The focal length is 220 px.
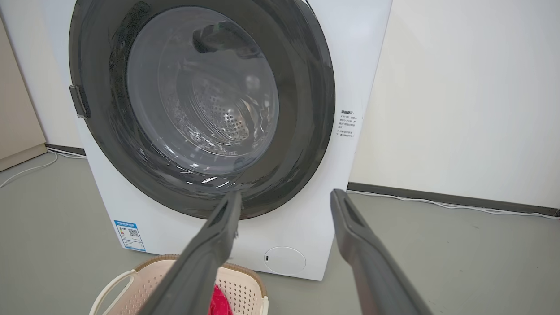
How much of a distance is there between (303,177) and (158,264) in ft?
1.217

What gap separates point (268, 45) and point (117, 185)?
0.473m

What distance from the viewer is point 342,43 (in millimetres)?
365

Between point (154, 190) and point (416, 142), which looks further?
point (416, 142)

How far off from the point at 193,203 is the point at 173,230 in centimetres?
13.7

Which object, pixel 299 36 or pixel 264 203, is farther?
pixel 264 203

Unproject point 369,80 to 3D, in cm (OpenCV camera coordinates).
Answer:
(15.0, -12.8, 37.6)

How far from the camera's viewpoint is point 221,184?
0.476 m

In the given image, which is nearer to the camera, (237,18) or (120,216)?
(237,18)

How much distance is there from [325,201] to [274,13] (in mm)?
352

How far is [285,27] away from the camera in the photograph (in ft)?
1.118

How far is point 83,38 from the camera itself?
1.318 ft

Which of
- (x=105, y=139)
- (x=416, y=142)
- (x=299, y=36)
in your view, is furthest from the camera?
(x=416, y=142)

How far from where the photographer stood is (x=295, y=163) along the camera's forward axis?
1.409ft

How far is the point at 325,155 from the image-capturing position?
0.438 m

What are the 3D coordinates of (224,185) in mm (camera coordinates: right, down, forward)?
(-119, 60, 473)

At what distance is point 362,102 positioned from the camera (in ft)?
1.281

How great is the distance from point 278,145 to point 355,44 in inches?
8.25

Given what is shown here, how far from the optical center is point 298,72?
36.6 cm

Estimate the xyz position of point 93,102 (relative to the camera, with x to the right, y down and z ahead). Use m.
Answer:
(-0.372, -0.109, 0.445)

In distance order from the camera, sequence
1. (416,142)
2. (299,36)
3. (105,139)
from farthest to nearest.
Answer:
(416,142) → (105,139) → (299,36)

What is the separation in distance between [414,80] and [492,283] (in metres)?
0.696

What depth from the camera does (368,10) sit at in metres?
0.344
